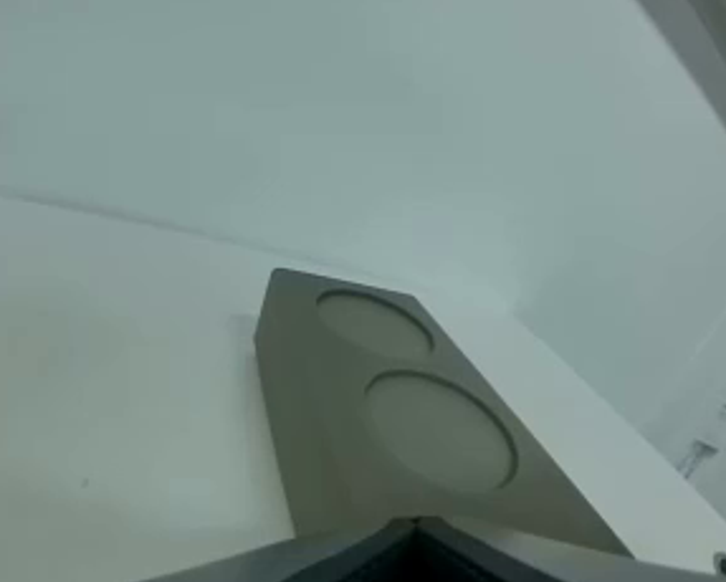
- Please report the distance between the lens and the box located at (413, 421).
- That's 171 millimetres.
- Could you figure out which of the spot at (388, 266) and the spot at (454, 451) is farther away?
- It would be the spot at (388, 266).
- Next, the distance between the box located at (413, 421) and the spot at (388, 266).
- Best guess: 380 millimetres.
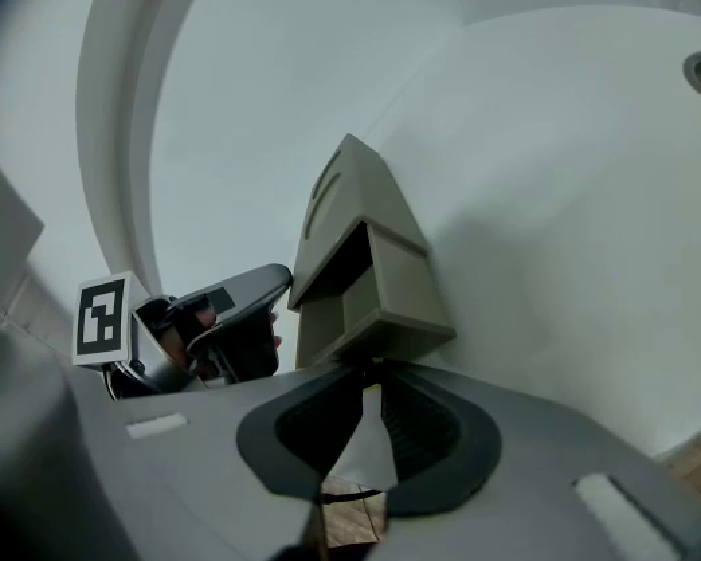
- Please report the distance between the lens and the drawer located at (384, 312).
- That's 97 millimetres.
- Could you figure out which of the spot at (557, 157) and the spot at (325, 141) is farther away?
- It would be the spot at (325, 141).
- Next, the distance between the drawer located at (384, 312) and the spot at (218, 257).
- Best guess: 884 millimetres.
